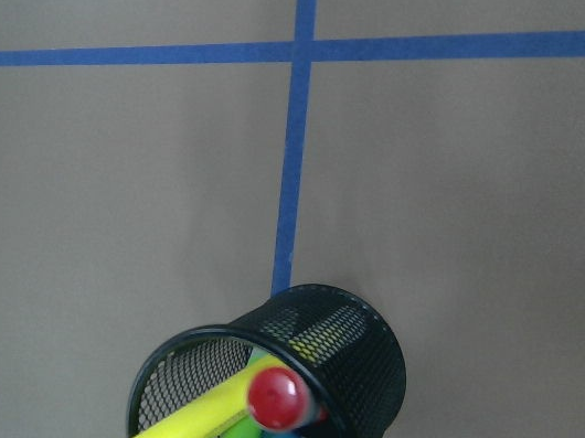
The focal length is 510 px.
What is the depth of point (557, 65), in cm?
20.1
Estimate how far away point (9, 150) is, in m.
0.35
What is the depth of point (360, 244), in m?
0.24
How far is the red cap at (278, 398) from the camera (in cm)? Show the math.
Real size ≈ 2.3 cm
Opposite edges: (265, 368), (291, 429)
Size in the image = √((291 - 265)² + (429 - 368)²) = 66 px
Depth = focal length · real size / size in the image = 510 · 2.3 / 66 = 17.8 cm
